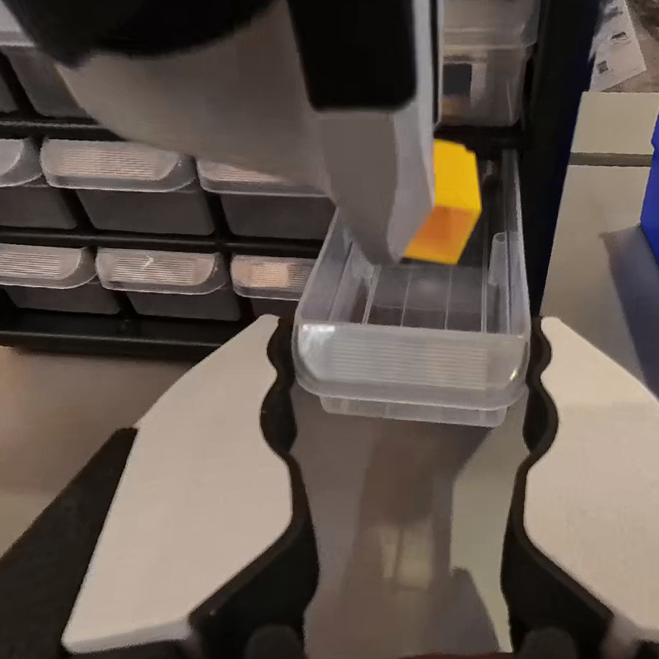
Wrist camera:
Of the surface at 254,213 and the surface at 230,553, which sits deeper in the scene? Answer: the surface at 254,213
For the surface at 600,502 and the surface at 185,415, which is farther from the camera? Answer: the surface at 185,415
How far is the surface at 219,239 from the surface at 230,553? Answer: 7.0 inches
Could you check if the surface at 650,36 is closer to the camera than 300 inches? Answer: yes
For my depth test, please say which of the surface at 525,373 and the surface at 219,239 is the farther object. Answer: the surface at 219,239
